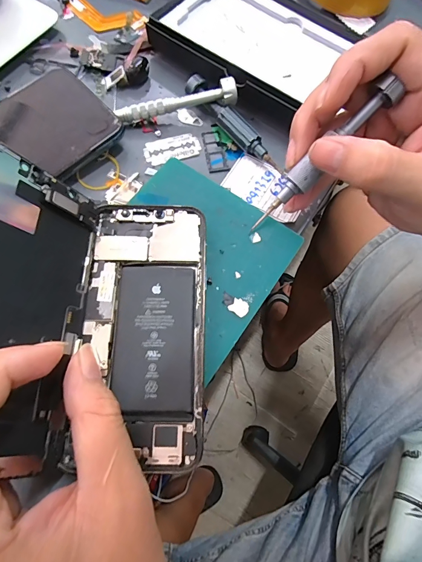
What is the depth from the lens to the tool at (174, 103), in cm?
24.7
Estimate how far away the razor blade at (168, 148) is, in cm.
25.5
